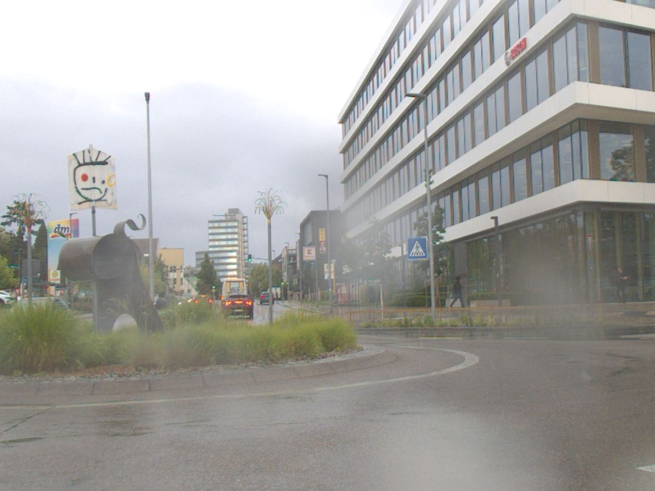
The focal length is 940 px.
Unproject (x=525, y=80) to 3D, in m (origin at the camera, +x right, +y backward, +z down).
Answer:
(11.49, -54.22, -9.14)

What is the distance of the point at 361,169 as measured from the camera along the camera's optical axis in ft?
112

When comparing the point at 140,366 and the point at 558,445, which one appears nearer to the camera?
the point at 558,445

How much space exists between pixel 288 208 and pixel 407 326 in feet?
53.5

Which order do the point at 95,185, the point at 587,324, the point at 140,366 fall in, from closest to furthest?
1. the point at 140,366
2. the point at 95,185
3. the point at 587,324

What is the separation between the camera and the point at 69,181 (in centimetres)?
1829

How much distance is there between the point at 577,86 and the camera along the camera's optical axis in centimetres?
4527

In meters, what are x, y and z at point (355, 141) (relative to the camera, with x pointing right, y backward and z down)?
(1.02, -34.10, -3.60)

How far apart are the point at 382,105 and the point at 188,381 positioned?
72.0 ft

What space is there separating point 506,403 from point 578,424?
5.51 ft

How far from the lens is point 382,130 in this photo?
34097 mm

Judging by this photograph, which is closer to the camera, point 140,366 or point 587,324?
point 140,366

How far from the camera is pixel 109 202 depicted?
18.5 metres

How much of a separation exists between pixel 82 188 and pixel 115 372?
16.1ft

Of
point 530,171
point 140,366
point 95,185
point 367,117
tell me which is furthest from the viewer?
point 530,171

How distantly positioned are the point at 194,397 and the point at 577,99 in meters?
35.0

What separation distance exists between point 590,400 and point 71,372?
8411 mm

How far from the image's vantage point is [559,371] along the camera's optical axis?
46.7ft

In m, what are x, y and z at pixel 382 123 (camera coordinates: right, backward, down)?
(1.98, -33.99, -4.21)

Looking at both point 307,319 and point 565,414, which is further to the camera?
point 307,319

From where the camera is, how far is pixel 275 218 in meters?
17.9

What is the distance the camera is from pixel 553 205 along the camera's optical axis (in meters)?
51.8

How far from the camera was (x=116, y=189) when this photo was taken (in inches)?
730
